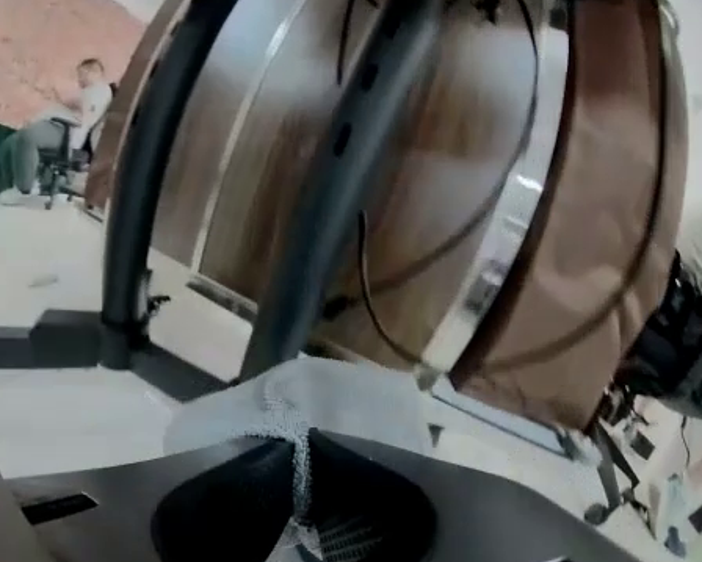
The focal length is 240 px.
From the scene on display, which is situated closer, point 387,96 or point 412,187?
point 387,96

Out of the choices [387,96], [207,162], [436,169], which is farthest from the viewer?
[207,162]

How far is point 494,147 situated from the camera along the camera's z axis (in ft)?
0.75

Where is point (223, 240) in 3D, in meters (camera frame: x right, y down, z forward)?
(-0.196, -0.068, 0.331)

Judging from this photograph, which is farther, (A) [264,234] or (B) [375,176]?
(A) [264,234]

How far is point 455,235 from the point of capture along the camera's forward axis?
246mm

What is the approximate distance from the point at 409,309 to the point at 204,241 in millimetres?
330

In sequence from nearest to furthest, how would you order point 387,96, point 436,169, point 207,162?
point 387,96 → point 436,169 → point 207,162

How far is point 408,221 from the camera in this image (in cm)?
25.6

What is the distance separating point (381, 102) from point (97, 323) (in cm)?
35.6

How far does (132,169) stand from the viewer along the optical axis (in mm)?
163

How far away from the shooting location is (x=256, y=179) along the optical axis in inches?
12.45

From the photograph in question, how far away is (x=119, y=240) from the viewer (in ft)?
0.56

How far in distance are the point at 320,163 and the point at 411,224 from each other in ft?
0.44

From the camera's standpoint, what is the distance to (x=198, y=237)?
1.129 feet

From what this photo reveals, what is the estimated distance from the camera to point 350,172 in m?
0.15

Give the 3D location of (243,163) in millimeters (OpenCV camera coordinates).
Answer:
(-157, -186, 321)

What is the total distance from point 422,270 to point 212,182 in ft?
1.15

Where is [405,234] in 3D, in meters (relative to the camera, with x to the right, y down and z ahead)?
(0.059, -0.051, 0.257)

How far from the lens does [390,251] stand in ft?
0.85

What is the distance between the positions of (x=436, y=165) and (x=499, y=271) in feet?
0.42

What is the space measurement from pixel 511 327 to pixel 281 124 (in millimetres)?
405

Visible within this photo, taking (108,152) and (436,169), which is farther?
(108,152)
